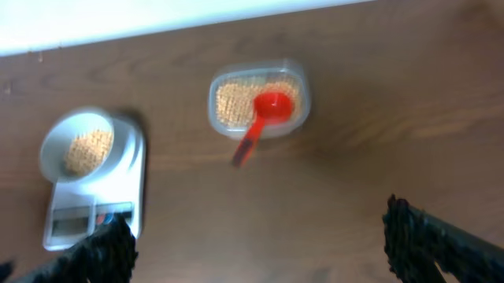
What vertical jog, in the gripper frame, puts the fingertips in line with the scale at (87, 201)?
7.7in down
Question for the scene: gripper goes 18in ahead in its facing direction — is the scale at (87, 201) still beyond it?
no
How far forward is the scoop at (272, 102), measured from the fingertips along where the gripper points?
13.3in
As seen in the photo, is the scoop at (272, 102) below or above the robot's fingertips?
above
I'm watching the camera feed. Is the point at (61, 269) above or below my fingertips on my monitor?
below
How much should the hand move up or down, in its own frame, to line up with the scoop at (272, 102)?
1.9in down
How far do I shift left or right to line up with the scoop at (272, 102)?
1.4in to the right
